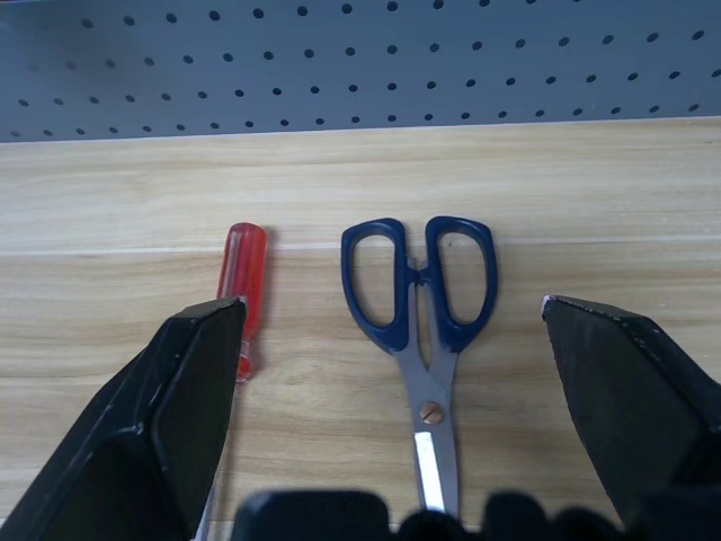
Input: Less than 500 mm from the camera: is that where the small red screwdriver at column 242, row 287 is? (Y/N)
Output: Y
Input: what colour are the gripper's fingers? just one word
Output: black
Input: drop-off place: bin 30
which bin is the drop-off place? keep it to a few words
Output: bin 30
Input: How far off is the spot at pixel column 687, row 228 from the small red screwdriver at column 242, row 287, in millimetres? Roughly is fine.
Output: 233 mm
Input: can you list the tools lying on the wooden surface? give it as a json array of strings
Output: ["screwdriver", "scissors"]
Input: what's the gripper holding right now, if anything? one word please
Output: nothing
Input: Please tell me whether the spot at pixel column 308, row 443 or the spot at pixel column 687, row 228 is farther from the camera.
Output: The spot at pixel column 687, row 228
